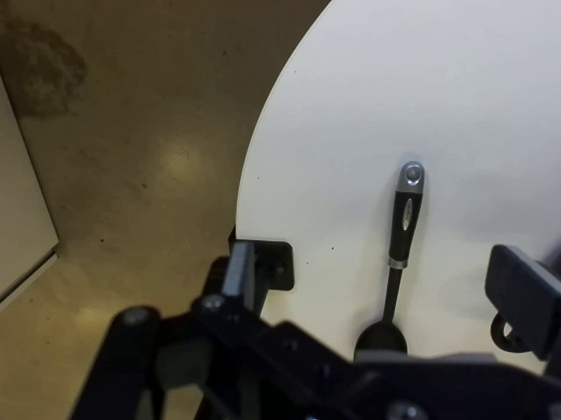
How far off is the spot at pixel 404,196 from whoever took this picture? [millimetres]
Maybe 474 mm.

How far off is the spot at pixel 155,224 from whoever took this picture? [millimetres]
Maybe 1579 mm.

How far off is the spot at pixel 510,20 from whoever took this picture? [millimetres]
Maybe 394 mm.

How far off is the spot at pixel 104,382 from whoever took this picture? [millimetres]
Maybe 87 mm.

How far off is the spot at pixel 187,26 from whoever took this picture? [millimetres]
Maybe 1210 mm.

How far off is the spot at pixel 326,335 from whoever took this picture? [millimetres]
Maybe 629 mm.

